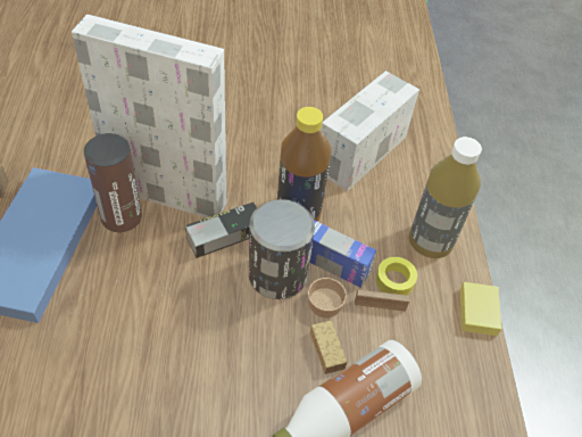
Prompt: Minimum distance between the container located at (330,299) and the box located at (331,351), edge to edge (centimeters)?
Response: Approx. 1.1 cm.

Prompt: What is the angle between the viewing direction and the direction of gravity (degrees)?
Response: Approx. 38 degrees.

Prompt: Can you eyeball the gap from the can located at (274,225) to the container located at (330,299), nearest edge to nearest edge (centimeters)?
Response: Approx. 1.0 cm.

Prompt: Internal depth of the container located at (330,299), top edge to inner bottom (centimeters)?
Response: Approx. 1.8 cm.

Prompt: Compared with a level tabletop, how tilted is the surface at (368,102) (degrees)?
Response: Approx. 0 degrees.

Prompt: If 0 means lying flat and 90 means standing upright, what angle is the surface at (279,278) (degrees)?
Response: Approx. 90 degrees.

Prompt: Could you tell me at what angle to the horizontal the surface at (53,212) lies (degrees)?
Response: Approx. 0 degrees.

